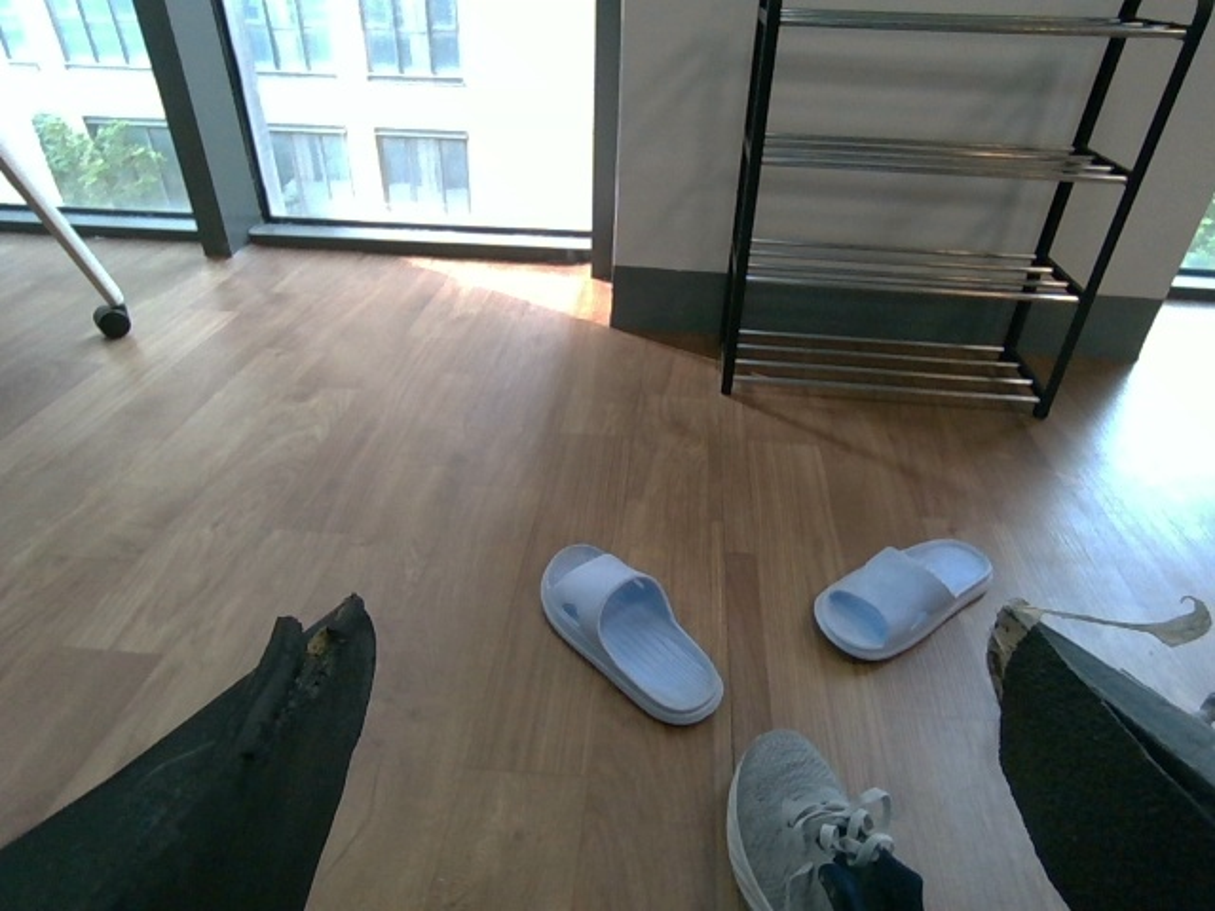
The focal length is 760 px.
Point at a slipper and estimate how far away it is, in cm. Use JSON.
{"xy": [614, 615], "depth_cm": 72.7}
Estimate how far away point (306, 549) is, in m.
0.86
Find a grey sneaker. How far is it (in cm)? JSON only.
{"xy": [794, 824], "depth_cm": 51.2}
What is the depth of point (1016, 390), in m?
1.20
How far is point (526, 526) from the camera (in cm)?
90.1
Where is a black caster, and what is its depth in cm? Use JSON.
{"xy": [111, 321], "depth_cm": 131.9}
